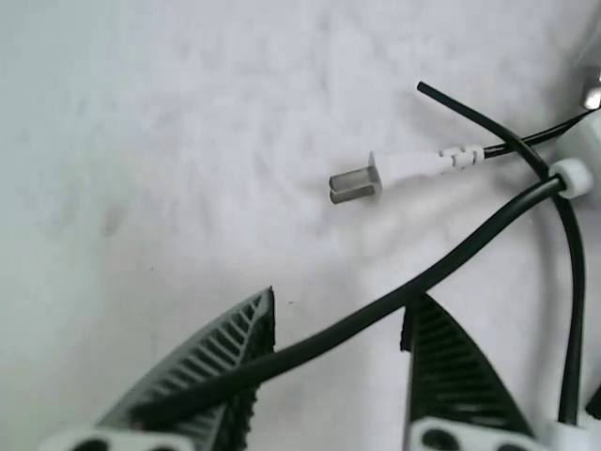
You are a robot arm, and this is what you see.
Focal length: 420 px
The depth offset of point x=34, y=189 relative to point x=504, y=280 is 5cm.
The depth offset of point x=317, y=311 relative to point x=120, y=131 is -4cm.
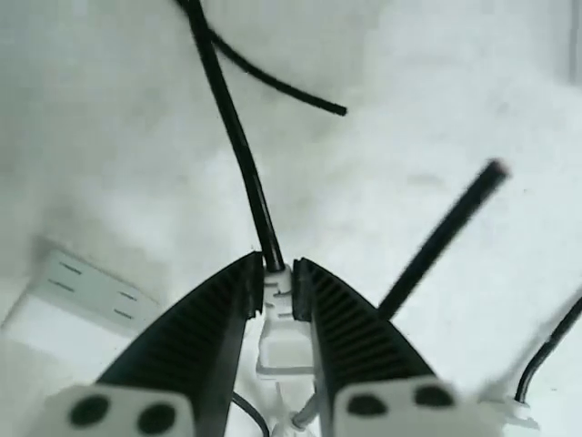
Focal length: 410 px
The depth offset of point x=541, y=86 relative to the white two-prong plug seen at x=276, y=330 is 3cm.
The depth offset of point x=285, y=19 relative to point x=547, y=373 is -7cm.
